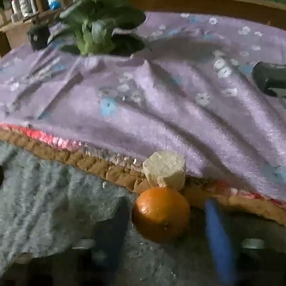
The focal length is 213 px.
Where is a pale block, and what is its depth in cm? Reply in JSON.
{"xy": [164, 169], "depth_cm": 13.1}
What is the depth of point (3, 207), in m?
0.14
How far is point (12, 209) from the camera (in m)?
0.14
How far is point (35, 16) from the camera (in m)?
1.09
